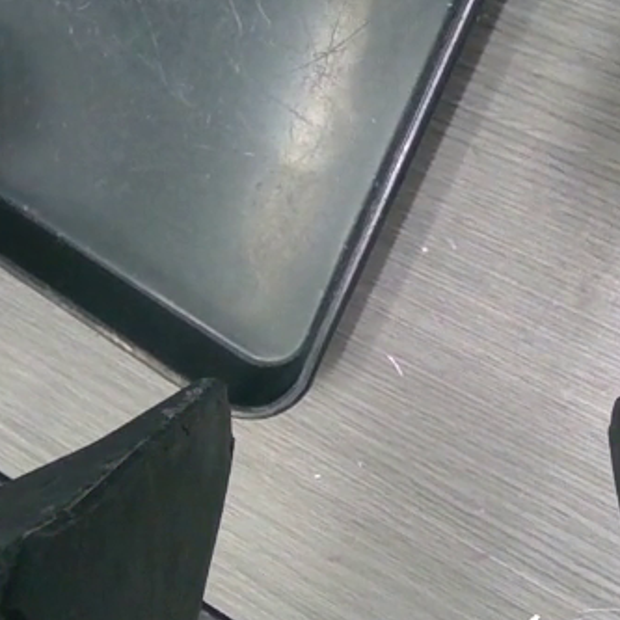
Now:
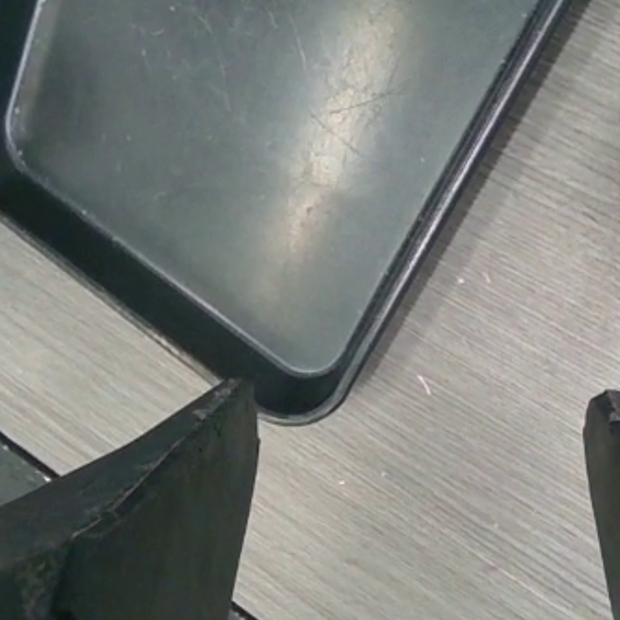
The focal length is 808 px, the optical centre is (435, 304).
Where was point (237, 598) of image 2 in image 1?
[216, 603]
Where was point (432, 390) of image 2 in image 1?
[404, 369]
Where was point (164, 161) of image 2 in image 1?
[103, 145]
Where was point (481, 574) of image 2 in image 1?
[471, 563]
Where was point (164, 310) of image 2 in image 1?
[115, 305]
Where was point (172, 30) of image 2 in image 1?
[98, 3]
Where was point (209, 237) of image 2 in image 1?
[157, 224]
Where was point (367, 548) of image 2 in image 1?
[350, 544]
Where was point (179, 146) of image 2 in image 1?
[117, 128]
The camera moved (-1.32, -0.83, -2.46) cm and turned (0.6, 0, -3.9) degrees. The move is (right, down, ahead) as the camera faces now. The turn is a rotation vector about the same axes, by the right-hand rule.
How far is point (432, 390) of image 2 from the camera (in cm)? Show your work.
Same point in image 1: (404, 369)
Lens distortion: small
With the camera's turn undone = (404, 369) rotated by (-0.6, 0, 3.9) degrees = (399, 375)
Disparity in x = 399 − 432 = -33 px
Pixels from centre = 399 − 435 = -36 px
Depth = (focal length × move right − pixels from centre × move ahead) ÷ disparity = (808 × (-1.32) − (-36) × (-2.46)) ÷ (-33) = (-1066.56 − 88.56) ÷ (-33) = -1155.12 ÷ (-33) = 35.0 cm
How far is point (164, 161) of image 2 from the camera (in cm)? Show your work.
Same point in image 1: (103, 145)
Lens distortion: small
With the camera's turn undone = (103, 145) rotated by (-0.6, 0, 3.9) degrees = (115, 132)
Disparity in x = 115 − 164 = -49 px
Pixels from centre = 115 − 435 = -320 px
Depth = (focal length × move right − pixels from centre × move ahead) ÷ disparity = (808 × (-1.32) − (-320) × (-2.46)) ÷ (-49) = (-1066.56 − 787.2) ÷ (-49) = -1853.76 ÷ (-49) = 37.8 cm
